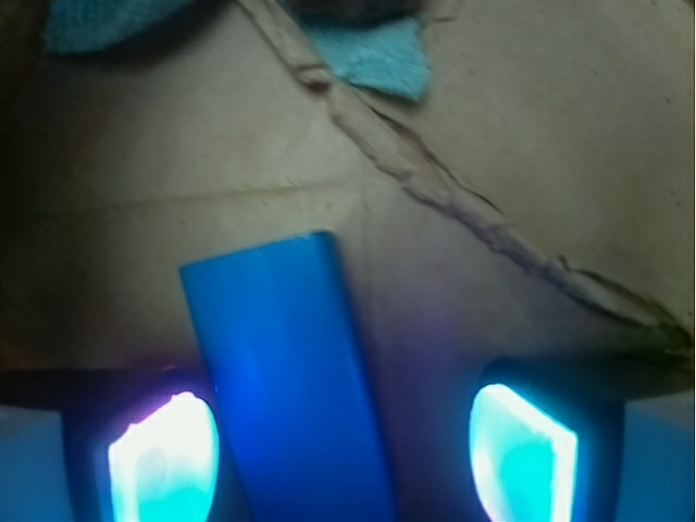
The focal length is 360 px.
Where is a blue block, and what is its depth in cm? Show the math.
Pixel: (269, 307)
Opposite edges: (220, 409), (363, 374)
Span in pixels = sqrt((363 - 220)^2 + (409 - 374)^2) = 147 px
Actual span: about 3.5 cm
Distance from the camera = focal length * actual span / span in pixels = 360 * 3.5 / 147 = 8.6 cm
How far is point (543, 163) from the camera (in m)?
0.080
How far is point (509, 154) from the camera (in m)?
0.081
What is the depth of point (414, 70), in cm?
8.2
